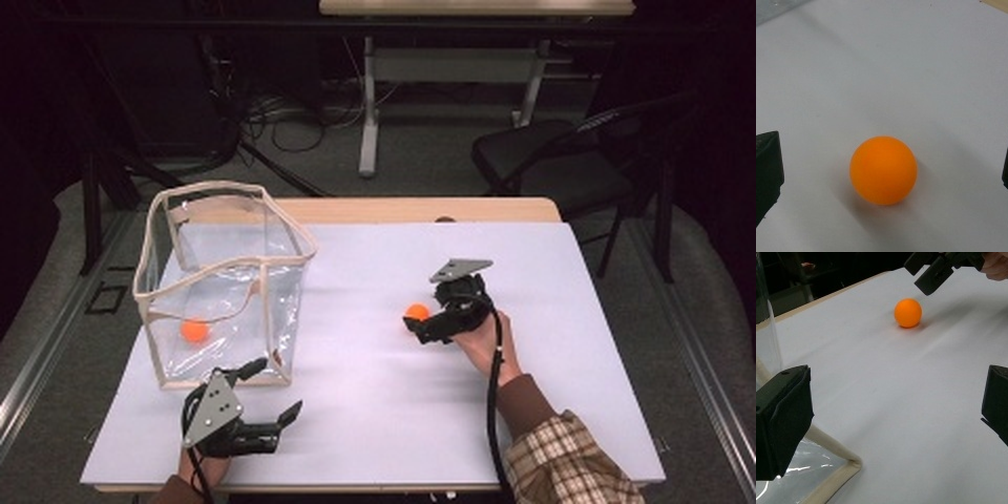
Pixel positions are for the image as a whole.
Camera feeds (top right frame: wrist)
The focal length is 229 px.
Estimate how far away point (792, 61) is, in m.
0.210
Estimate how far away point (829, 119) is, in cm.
17.7
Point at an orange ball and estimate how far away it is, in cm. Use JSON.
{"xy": [882, 171], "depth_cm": 11.8}
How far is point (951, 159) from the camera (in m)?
0.161
